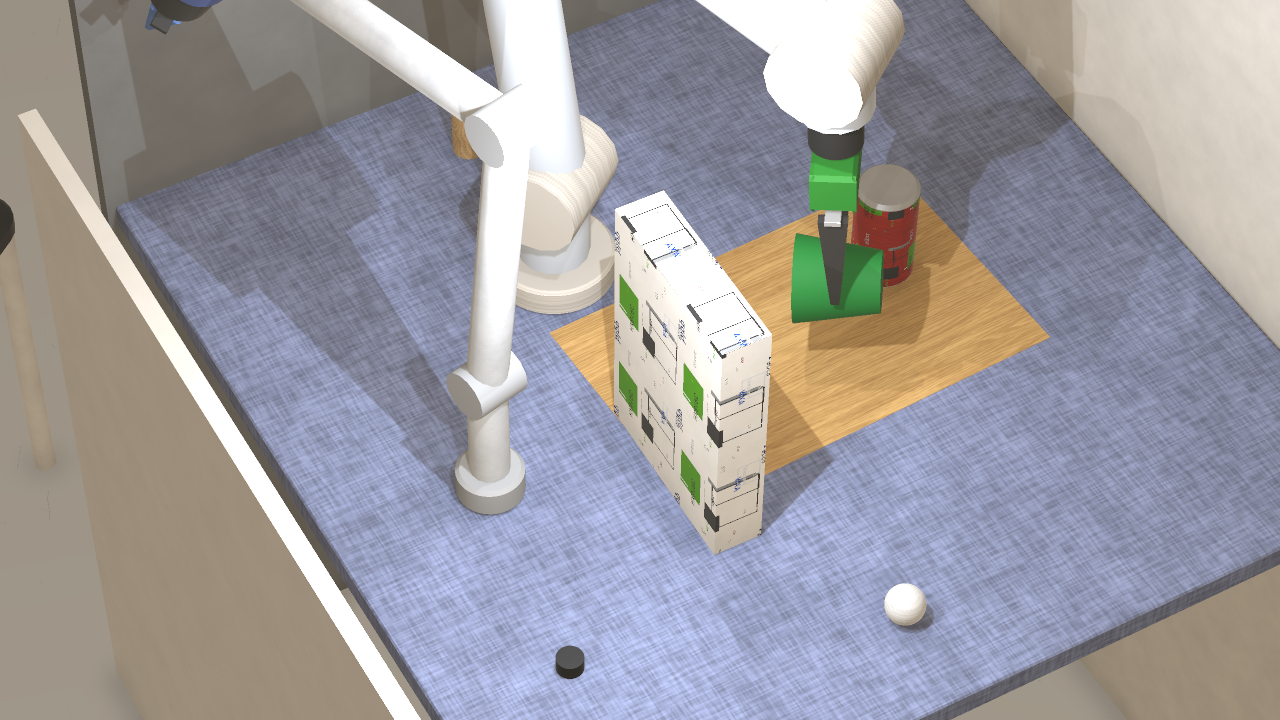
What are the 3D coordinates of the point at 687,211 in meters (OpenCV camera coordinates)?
(0.050, -0.156, 3.644)

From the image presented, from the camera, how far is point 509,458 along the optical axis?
11.003 ft

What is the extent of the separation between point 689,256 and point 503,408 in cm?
24.0

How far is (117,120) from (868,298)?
801 mm

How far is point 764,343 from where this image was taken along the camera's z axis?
314.2 centimetres

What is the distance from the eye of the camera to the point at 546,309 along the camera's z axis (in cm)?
353.8

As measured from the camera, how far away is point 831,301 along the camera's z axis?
132.39 inches

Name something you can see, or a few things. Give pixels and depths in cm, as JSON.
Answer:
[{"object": "cap", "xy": [570, 662], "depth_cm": 323.9}, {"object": "cup", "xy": [853, 288], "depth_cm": 337.3}]

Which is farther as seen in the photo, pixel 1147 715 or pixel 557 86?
pixel 1147 715

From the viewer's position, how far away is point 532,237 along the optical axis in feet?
11.411

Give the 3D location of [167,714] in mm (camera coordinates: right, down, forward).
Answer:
(-549, 412, 4024)

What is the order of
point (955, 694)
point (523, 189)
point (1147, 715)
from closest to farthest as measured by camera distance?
point (523, 189)
point (955, 694)
point (1147, 715)

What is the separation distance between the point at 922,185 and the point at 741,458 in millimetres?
543

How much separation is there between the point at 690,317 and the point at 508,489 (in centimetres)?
30.6

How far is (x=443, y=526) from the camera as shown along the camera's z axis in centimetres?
336.4

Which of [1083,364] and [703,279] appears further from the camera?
[1083,364]

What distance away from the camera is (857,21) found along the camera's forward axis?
3145mm

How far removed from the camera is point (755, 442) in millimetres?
3245
